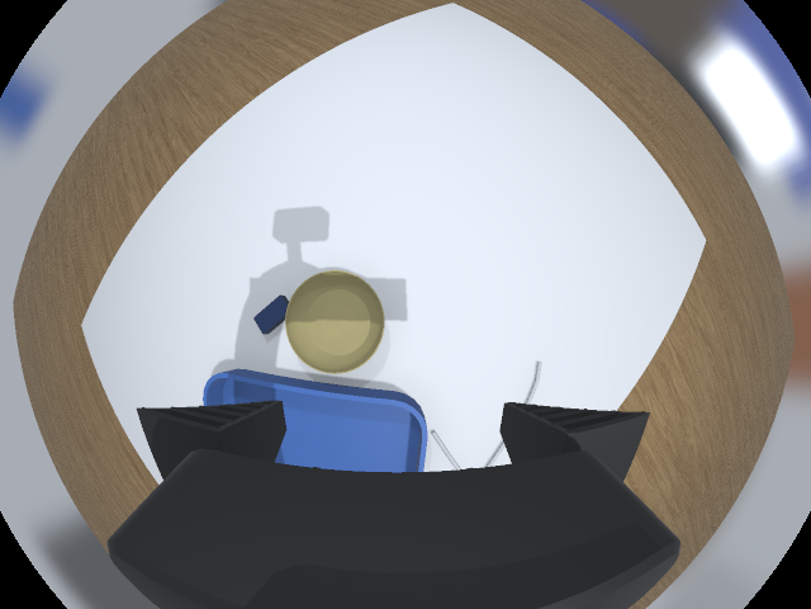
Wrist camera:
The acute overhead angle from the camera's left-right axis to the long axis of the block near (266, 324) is 37 degrees.
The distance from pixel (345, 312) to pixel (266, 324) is 4 inches.
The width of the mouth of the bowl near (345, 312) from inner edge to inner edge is 4 inches.
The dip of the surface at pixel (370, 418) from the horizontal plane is 0 degrees.
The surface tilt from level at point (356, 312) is 0 degrees.
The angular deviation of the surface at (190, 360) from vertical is 90 degrees.
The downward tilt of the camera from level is 86 degrees.
